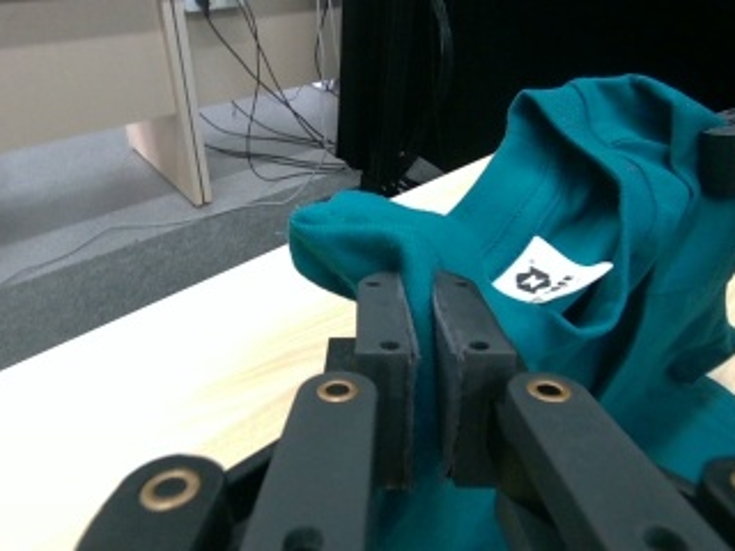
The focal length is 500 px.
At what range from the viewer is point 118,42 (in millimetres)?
1287

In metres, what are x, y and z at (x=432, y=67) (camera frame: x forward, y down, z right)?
(1.339, -0.560, 0.177)

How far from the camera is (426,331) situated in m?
0.097

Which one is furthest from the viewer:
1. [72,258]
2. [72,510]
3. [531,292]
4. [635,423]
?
[72,258]

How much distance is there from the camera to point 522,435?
65 mm

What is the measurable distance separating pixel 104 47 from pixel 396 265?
146.2 centimetres

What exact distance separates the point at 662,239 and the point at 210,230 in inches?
61.28

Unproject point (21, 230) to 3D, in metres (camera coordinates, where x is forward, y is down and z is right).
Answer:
(1.537, -0.138, -1.068)

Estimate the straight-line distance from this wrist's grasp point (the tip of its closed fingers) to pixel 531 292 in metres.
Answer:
0.044

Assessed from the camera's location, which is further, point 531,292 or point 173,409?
point 173,409

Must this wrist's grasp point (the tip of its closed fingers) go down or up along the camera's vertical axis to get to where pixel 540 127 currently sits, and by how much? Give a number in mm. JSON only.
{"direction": "up", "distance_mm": 62}

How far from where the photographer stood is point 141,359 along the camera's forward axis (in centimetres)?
31.2

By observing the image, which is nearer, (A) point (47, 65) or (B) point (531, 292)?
(B) point (531, 292)

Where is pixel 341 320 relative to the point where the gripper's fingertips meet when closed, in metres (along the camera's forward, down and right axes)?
(0.234, 0.024, -0.029)

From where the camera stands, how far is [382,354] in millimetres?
77

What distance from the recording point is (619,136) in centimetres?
18.4

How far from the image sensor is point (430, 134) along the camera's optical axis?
1.468 m

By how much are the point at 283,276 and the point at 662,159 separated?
0.269 m

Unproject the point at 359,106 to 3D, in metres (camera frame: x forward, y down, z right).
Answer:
(1.418, -0.480, -0.022)

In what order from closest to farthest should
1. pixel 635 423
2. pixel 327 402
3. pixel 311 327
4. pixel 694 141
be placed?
pixel 327 402 → pixel 694 141 → pixel 635 423 → pixel 311 327

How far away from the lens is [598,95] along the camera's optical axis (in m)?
0.185

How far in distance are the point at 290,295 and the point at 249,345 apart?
0.055m

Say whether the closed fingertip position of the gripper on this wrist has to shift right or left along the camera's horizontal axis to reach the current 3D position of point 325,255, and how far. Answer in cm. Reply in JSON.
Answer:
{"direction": "left", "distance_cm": 2.1}

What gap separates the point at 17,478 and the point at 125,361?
8.2cm

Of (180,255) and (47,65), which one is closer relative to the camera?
(47,65)

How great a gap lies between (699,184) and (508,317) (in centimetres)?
10.2

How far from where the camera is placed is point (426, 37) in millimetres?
1310
